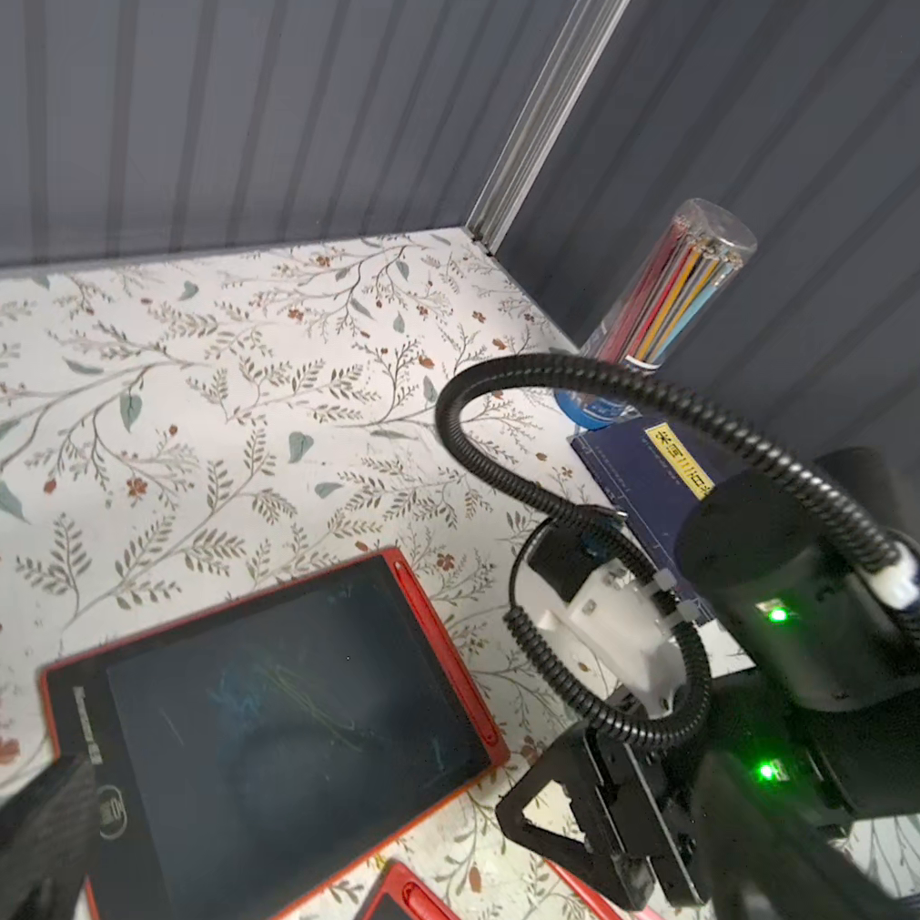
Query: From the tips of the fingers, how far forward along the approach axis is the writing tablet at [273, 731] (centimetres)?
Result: 16.0 cm
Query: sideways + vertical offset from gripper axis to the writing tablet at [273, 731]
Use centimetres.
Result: 6.2 cm left, 18.8 cm down
